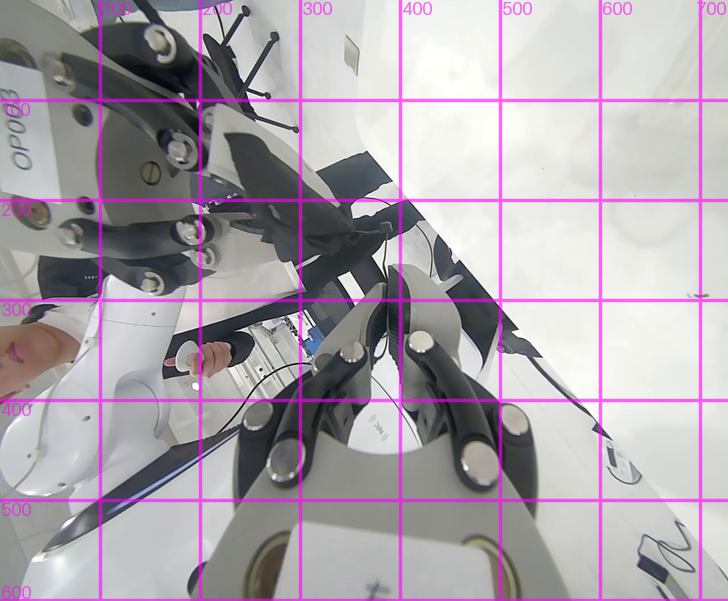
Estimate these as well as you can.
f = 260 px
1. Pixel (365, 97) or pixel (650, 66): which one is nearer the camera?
Pixel (650, 66)
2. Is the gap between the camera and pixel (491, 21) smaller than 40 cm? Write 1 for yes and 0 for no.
1
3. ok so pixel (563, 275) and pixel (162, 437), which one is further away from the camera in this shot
Pixel (162, 437)
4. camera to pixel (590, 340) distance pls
Approximately 31 cm
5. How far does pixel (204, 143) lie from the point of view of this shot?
Approximately 8 cm
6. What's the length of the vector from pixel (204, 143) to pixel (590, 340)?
Approximately 40 cm
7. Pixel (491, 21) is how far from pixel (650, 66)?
Approximately 13 cm
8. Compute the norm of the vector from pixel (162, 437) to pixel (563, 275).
Approximately 65 cm
